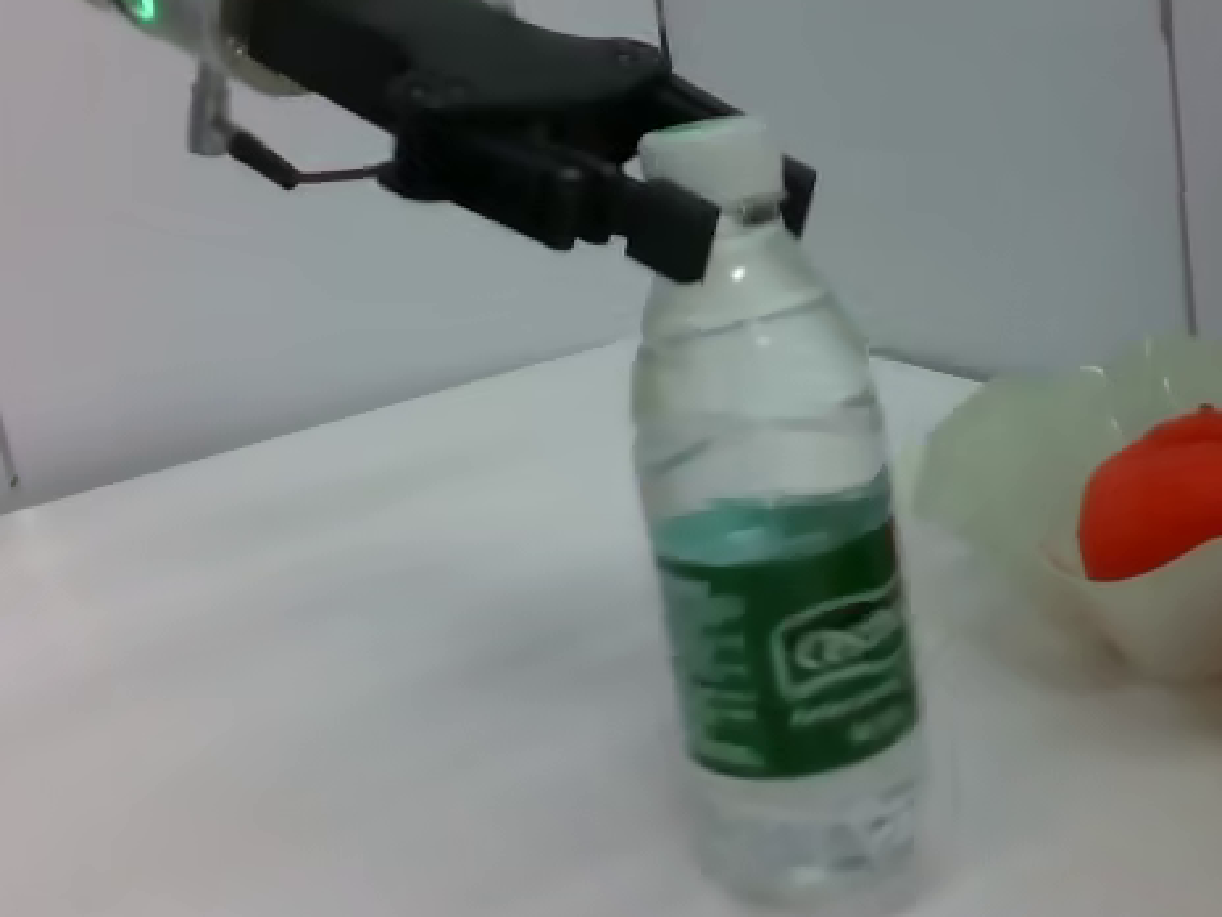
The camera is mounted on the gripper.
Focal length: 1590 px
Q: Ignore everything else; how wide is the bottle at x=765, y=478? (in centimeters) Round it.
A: 6 centimeters
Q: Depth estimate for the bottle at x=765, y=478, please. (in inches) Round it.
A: 14 inches
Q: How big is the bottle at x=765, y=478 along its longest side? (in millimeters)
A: 190 millimeters
